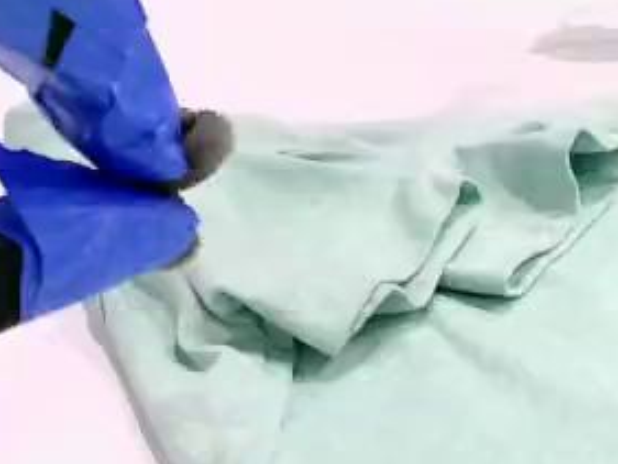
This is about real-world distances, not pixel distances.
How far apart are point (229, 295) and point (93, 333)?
27 millimetres

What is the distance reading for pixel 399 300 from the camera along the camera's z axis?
157 millimetres

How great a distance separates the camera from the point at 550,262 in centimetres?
17.2

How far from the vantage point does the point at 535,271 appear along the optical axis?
0.553ft

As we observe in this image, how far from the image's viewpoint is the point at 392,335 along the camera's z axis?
152 mm

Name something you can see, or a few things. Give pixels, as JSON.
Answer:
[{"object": "shirt", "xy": [570, 374]}]

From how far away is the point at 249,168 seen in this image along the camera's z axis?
217mm

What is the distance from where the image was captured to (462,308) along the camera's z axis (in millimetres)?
158

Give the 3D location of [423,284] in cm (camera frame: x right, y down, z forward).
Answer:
(2.1, 1.0, 16.4)

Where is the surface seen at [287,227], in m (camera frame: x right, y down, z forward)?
(-0.005, -0.001, 0.192)

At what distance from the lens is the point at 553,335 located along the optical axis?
0.149 m

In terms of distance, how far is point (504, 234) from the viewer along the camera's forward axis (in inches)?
7.17

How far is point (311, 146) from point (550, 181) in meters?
0.065
